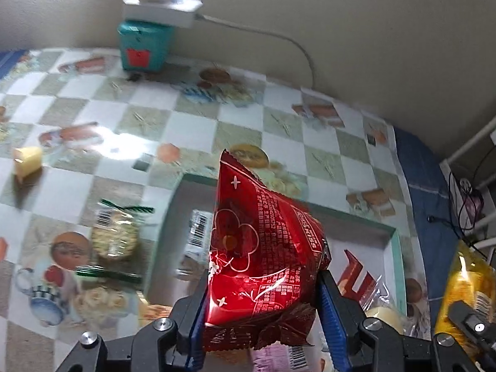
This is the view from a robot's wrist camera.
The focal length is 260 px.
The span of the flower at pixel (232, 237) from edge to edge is 2 cm.
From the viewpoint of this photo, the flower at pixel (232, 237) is 10 cm away.
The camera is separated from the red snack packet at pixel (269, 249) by 10 cm.
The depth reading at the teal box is 28 cm.
